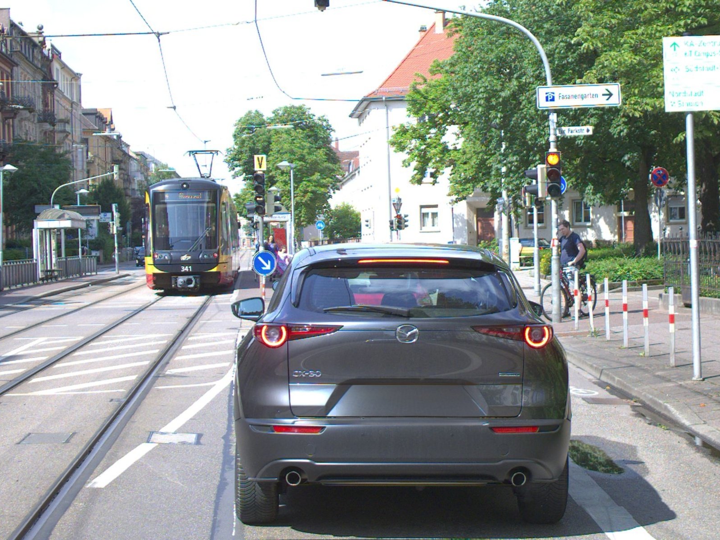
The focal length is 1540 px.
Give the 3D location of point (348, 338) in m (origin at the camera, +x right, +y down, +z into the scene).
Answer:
(-0.06, 0.33, 7.55)

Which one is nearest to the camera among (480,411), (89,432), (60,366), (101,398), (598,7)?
(480,411)

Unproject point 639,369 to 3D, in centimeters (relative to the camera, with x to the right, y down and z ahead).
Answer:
(321, 114, 1771)

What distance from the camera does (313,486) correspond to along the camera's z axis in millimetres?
8080

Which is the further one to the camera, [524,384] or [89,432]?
[89,432]

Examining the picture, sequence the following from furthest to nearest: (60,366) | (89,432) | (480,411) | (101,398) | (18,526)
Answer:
(60,366) → (101,398) → (89,432) → (18,526) → (480,411)

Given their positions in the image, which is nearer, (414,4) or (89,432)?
(89,432)

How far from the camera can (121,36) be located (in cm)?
3085

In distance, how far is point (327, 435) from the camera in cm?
776

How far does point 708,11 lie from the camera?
39669 millimetres

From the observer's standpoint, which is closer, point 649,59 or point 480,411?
point 480,411

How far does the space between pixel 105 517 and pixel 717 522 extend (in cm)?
343

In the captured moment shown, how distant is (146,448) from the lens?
11437 millimetres

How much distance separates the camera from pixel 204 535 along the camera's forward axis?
8.18 m

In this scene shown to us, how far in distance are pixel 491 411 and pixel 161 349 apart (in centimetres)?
1448

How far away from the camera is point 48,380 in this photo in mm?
17339

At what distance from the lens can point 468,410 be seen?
7.53 meters

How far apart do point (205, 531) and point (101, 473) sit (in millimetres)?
2138

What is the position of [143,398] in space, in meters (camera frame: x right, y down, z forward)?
(-2.15, 1.27, 15.36)

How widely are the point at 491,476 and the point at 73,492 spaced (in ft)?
10.1

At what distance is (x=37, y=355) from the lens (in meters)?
21.2

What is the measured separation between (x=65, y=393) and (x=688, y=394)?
20.6ft

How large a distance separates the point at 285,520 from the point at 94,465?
3225mm
